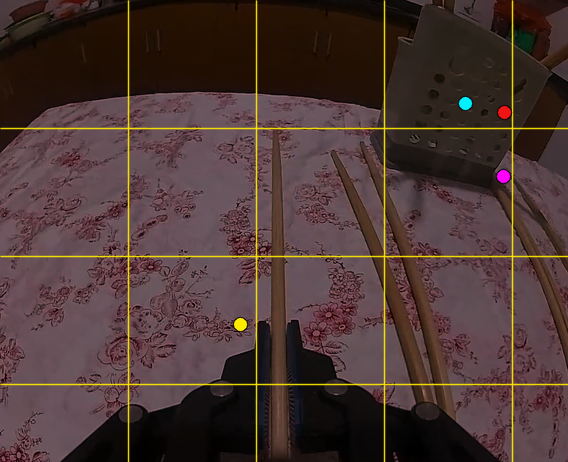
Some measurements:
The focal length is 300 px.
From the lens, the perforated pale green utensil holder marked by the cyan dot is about 19.1 centimetres away.
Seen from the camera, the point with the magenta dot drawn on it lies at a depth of 28.3 centimetres.
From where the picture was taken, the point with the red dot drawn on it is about 19.1 centimetres away.
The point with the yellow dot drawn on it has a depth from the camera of 13.2 centimetres.
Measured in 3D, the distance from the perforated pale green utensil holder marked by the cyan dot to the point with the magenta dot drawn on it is 15.5 centimetres.
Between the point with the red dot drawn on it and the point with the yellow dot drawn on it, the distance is 26.8 centimetres.
